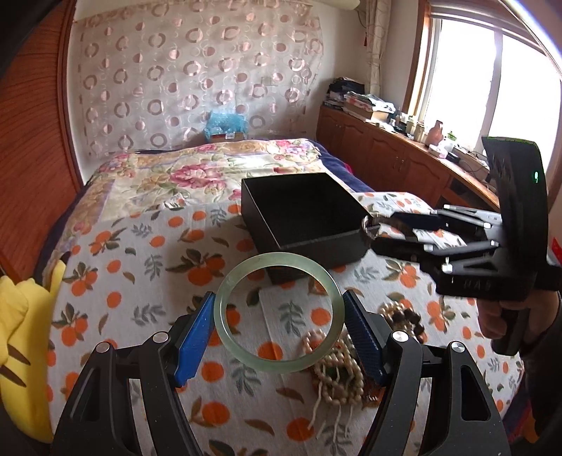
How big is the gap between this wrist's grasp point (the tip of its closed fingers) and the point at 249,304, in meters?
0.082

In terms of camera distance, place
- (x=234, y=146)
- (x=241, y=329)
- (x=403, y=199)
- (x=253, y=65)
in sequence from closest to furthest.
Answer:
(x=241, y=329) < (x=403, y=199) < (x=234, y=146) < (x=253, y=65)

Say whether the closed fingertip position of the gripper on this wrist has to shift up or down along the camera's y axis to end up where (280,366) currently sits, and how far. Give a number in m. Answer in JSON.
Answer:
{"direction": "down", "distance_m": 0.029}

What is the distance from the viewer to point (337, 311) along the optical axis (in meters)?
0.109

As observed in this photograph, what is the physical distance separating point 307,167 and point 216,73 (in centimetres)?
126.8

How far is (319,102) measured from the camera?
1893 millimetres

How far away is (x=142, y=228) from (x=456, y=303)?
454mm

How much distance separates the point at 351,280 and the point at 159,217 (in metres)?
0.268

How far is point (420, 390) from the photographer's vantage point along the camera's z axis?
13.9 centimetres

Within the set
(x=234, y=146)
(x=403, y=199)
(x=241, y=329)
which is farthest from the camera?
(x=234, y=146)

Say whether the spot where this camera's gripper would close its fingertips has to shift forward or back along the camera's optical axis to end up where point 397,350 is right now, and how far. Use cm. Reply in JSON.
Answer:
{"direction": "back", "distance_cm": 6.6}

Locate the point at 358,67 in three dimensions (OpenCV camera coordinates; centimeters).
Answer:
(82.2, -179.9, 163.1)

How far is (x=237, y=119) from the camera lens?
172.6 centimetres

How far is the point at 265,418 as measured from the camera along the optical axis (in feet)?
0.406

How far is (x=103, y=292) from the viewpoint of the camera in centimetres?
17.6

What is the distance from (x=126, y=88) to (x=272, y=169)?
1.539 meters

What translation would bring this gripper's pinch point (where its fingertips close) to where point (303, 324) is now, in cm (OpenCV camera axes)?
(2.2, 4.6, 6.2)

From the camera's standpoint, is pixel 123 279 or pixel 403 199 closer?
pixel 123 279

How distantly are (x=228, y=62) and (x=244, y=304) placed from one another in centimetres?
200.2

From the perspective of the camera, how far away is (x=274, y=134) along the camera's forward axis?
77.47 inches

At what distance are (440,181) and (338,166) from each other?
2.203 ft

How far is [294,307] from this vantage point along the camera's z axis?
0.205m

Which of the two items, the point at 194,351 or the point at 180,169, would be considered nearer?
the point at 194,351

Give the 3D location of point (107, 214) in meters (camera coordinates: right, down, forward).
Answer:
(-0.654, -0.092, 0.619)

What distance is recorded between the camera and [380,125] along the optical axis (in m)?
1.405

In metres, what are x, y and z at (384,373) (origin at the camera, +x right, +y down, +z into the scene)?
(0.036, 0.047, 0.058)

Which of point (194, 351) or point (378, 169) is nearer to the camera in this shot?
point (194, 351)
